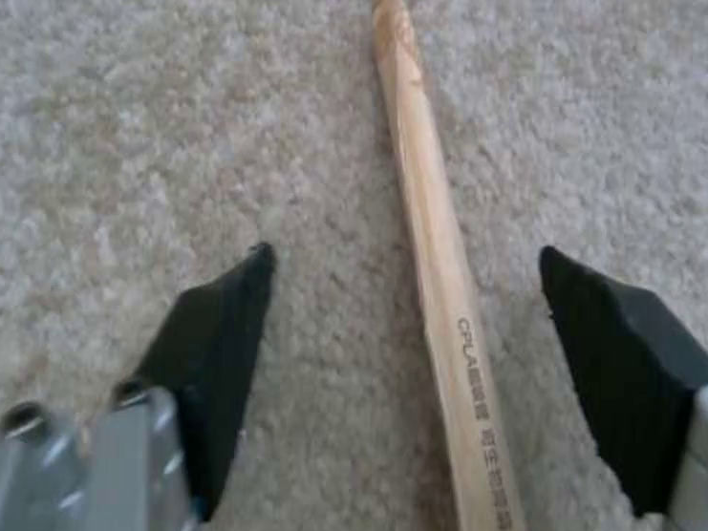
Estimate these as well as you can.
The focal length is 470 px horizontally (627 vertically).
Q: What's the camera depth reading for the point at column 343, row 379?
[A] 6.7 cm [B] 11.8 cm [C] 20.8 cm
A: B
Q: quick check: the point at column 32, row 26 or the point at column 31, row 240 closer to cam?
[A] the point at column 32, row 26 [B] the point at column 31, row 240
A: B
Q: Quick one: depth of the point at column 318, row 508?
[A] 19.8 cm [B] 10.5 cm
A: B
Q: Is the point at column 617, row 359 further away from the camera than the point at column 310, row 411?
[A] No [B] Yes
A: A
Q: distance from camera to the point at column 328, row 408?
[A] 5.4 cm [B] 24.4 cm [C] 11.5 cm [D] 2.5 cm
A: C
Q: Please give distance of the point at column 343, row 379 from the point at column 32, row 26.
[A] 10.1 cm [B] 28.0 cm [C] 19.9 cm [D] 14.2 cm
A: D
